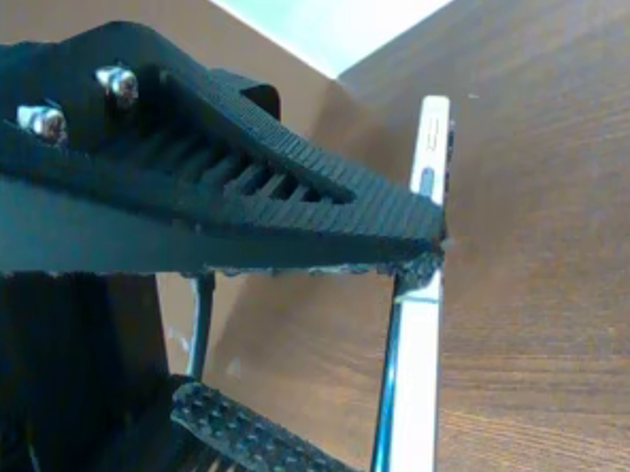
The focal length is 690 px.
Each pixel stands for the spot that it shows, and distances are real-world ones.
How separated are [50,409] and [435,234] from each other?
94mm

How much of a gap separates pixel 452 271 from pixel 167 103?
391mm

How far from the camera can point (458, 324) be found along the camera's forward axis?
452 mm

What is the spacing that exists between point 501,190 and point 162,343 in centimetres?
35.6

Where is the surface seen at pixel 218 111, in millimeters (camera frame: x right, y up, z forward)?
(-17, 21, 123)

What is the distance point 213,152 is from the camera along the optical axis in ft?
0.399

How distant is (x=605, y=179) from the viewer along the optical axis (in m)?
0.400

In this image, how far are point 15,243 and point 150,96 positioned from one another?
0.124 ft

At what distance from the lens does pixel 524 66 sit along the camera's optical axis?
550 millimetres

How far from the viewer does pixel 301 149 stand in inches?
4.72

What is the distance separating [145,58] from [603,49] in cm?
42.1

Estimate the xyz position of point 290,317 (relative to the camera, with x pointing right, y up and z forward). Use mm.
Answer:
(-24, -84, 709)

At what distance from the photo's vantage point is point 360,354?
1.789ft

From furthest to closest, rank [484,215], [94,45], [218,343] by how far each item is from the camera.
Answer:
1. [218,343]
2. [484,215]
3. [94,45]

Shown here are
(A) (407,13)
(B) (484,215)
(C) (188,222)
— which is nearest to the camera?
(C) (188,222)

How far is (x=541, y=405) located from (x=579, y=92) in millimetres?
230

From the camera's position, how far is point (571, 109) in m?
0.465

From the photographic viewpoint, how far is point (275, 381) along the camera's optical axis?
66.0cm

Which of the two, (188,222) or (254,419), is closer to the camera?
(188,222)

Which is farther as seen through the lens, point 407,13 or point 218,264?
point 407,13

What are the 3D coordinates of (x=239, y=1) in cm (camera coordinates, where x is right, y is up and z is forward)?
(-9.2, 29.2, 88.8)

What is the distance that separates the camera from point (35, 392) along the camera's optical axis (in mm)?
143

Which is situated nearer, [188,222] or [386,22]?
[188,222]
